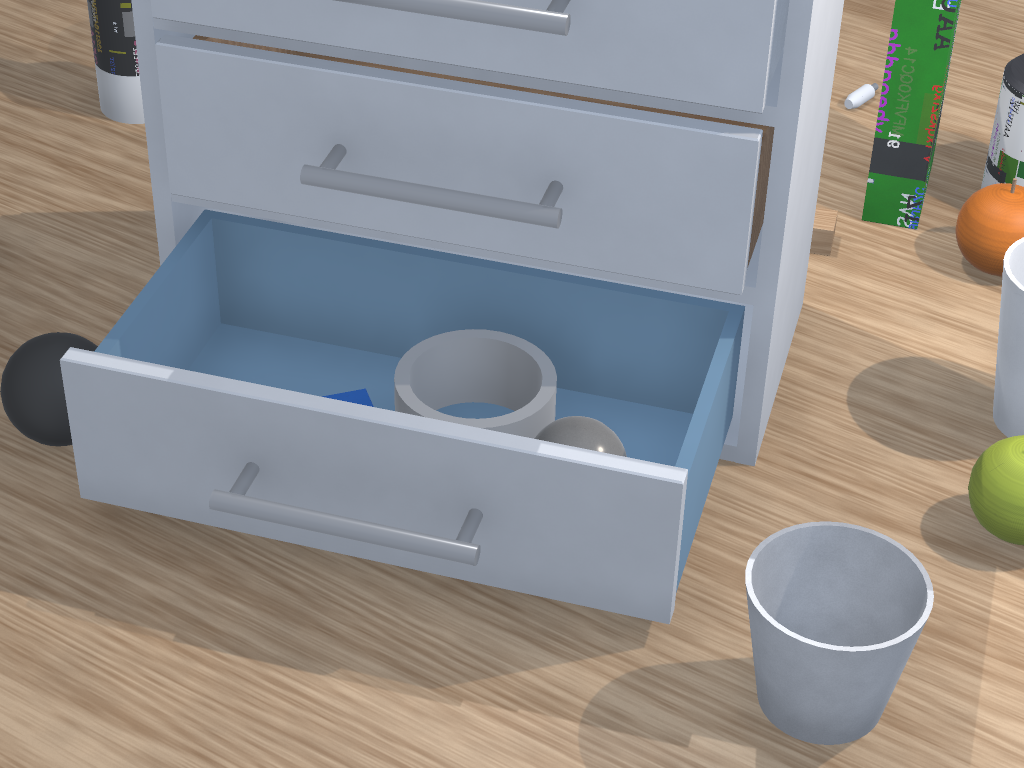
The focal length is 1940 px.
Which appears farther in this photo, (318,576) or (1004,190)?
(1004,190)

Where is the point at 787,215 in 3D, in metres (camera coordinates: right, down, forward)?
(0.148, -0.091, 1.044)

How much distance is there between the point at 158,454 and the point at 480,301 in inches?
8.62

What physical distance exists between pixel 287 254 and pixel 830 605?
395 millimetres

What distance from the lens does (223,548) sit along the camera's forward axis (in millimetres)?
1078

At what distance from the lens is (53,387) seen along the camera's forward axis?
110.2 cm

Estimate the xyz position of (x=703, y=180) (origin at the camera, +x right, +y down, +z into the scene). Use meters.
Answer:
(0.101, -0.107, 1.025)

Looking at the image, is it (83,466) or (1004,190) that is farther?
(1004,190)

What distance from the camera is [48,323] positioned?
1.242m

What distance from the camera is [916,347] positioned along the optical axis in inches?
48.85

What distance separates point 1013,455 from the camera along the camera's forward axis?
106.8cm

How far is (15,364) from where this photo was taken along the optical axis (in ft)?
3.647

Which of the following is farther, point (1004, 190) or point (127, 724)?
point (1004, 190)

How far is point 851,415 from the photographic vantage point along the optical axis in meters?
1.184

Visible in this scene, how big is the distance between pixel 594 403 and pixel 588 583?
174 millimetres

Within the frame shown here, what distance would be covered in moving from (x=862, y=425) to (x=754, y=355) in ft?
0.385

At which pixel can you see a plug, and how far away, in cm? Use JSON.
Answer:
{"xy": [860, 96], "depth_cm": 147.8}

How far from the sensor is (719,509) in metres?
1.113
